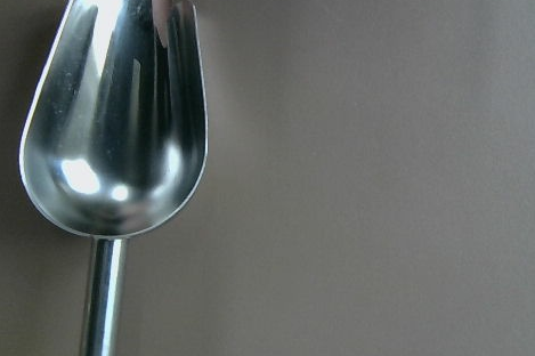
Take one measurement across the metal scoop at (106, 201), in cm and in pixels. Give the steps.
Physical size ≈ 7.8 cm
Endpoints: (21, 174), (165, 220)
Size in the image = √((165 − 21)² + (220 − 174)²) = 151 px
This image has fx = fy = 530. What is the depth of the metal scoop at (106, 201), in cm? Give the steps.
Distance = focal length × physical size / size in the image = 530 × 7.8 / 151 = 27.4 cm
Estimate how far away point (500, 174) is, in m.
0.334
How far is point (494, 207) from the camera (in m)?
0.335
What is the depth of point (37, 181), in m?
0.278
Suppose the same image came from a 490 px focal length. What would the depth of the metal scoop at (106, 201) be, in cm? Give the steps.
Distance = focal length × physical size / size in the image = 490 × 7.8 / 151 = 25.3 cm
